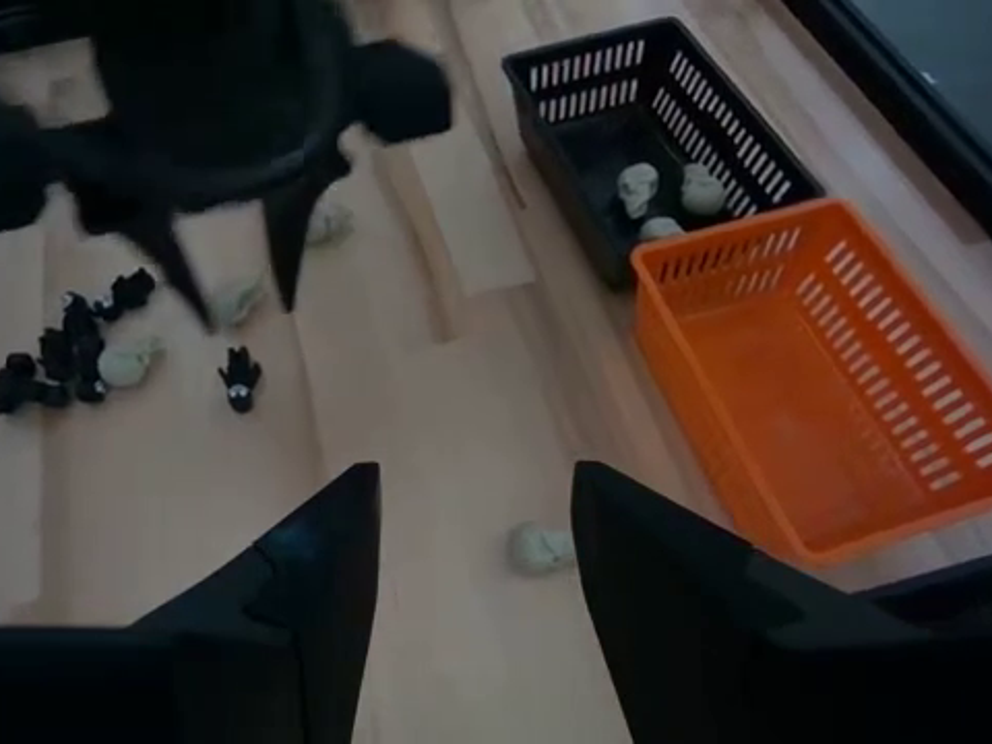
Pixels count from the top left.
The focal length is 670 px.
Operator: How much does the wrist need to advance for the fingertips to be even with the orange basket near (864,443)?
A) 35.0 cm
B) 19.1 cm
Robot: B
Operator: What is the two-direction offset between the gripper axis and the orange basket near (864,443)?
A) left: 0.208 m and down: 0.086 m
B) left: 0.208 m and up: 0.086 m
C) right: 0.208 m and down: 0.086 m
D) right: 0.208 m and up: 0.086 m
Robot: C
